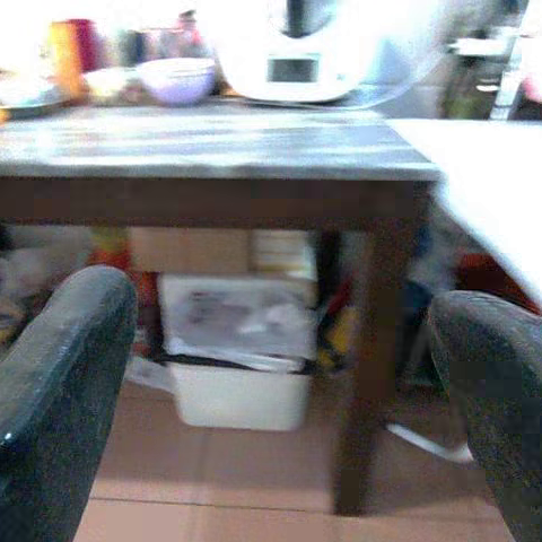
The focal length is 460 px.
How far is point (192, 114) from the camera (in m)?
0.834
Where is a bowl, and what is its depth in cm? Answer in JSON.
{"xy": [178, 81], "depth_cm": 87.0}
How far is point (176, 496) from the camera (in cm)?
94.2
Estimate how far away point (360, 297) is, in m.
0.663
